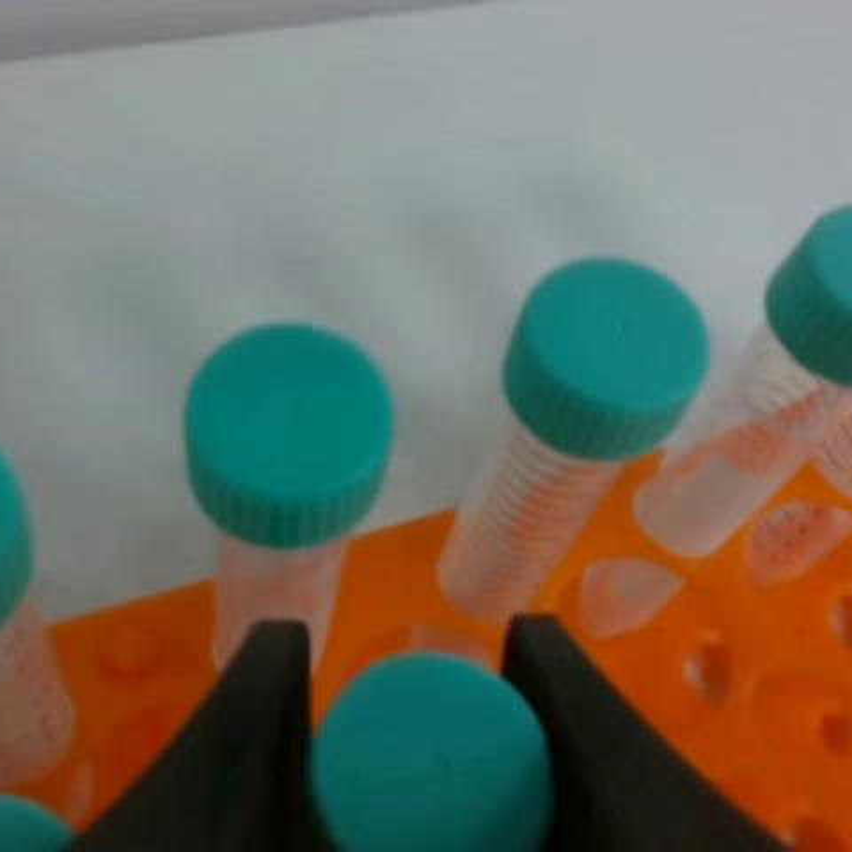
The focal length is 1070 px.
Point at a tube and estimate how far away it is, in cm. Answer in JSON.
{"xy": [428, 755], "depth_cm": 9.3}
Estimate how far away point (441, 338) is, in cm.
26.6
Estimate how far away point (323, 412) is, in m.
0.12
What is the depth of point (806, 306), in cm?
14.1
